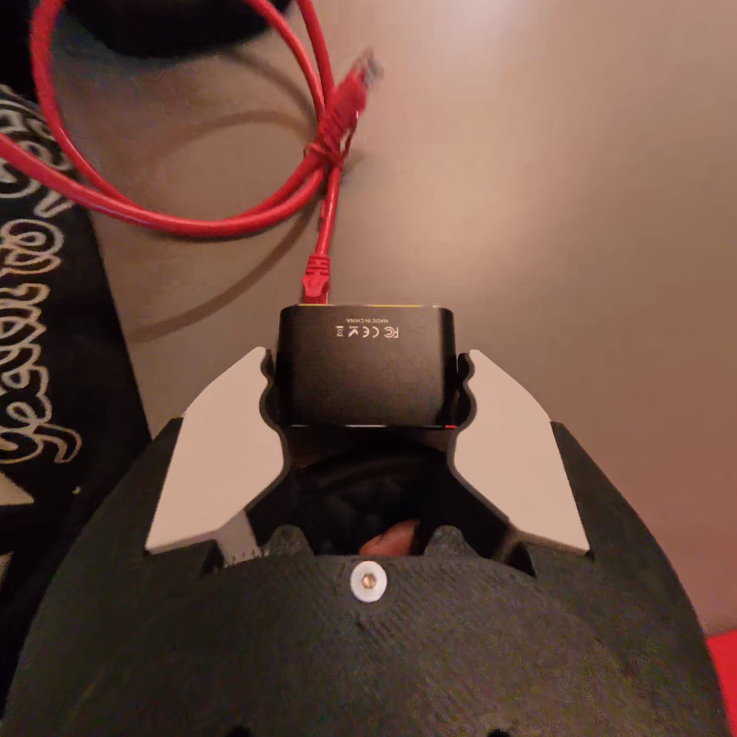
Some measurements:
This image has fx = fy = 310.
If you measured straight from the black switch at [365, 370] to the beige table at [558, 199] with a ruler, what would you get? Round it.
15cm

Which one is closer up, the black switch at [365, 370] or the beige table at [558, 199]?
the black switch

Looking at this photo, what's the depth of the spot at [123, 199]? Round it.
15cm

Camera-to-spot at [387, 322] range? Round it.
13cm

